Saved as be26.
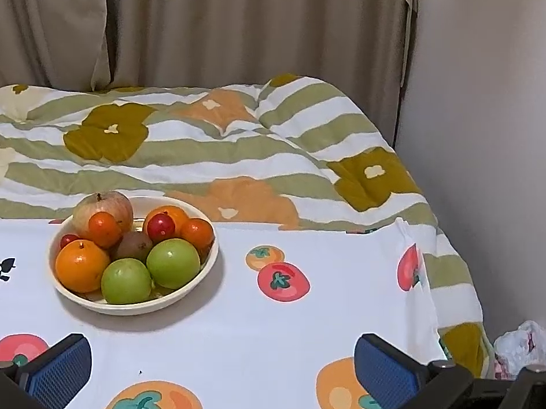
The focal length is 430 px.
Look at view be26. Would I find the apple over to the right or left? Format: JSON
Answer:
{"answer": "left"}
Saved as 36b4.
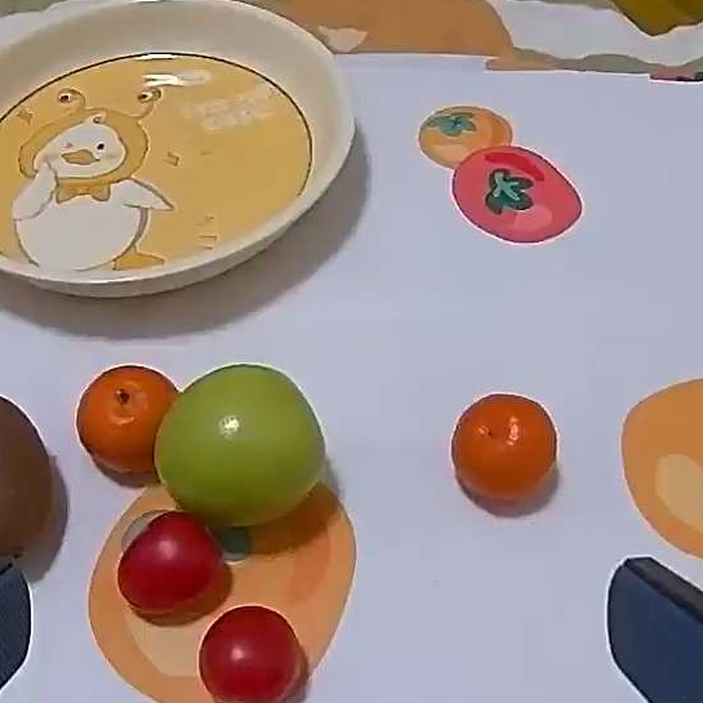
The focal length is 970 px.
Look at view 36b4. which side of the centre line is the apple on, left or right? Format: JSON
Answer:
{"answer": "left"}
